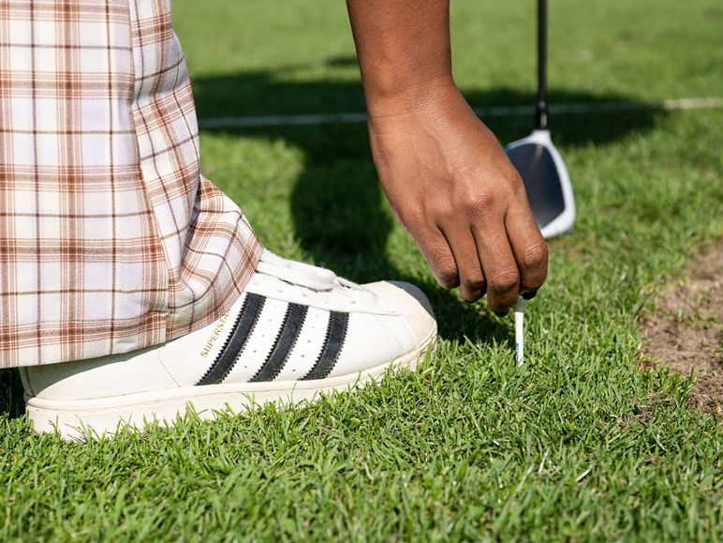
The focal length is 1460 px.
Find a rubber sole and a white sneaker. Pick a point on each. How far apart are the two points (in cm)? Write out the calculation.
Rubber sole: pixel (194, 400), depth: about 97.7 cm
White sneaker: pixel (243, 355), depth: about 97.7 cm
Offset in the image plane: about 4.4 cm
Depth offset = 97.7 - 97.7 = 0.0 cm
Straight-line distance = sqrt(offset in the image plane^2 + depth offset^2) = sqrt(4.4^2 + 0.0^2) = 4.4 cm
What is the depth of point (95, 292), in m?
0.905
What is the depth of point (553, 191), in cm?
141.2
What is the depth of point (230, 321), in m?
0.976
